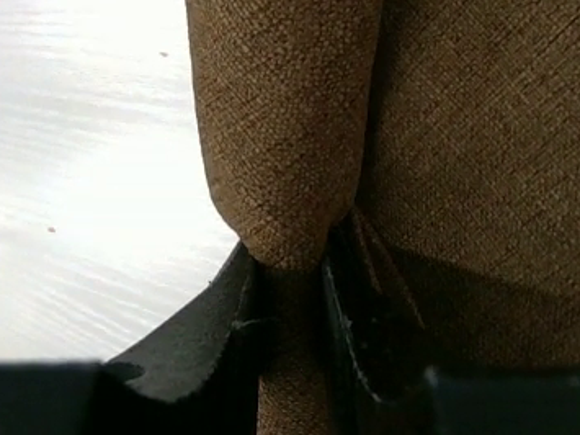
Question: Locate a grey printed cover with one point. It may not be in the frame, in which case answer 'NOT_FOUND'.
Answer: NOT_FOUND

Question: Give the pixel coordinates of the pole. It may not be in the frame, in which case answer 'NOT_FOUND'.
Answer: NOT_FOUND

Question: What's the depth of pixel (x=492, y=53) in this frame? Round it. Spell it out.
Answer: Ten centimetres

Question: How far is pixel (x=190, y=322) from me, looking through this camera? Round it. Spell it out.
Answer: Ten centimetres

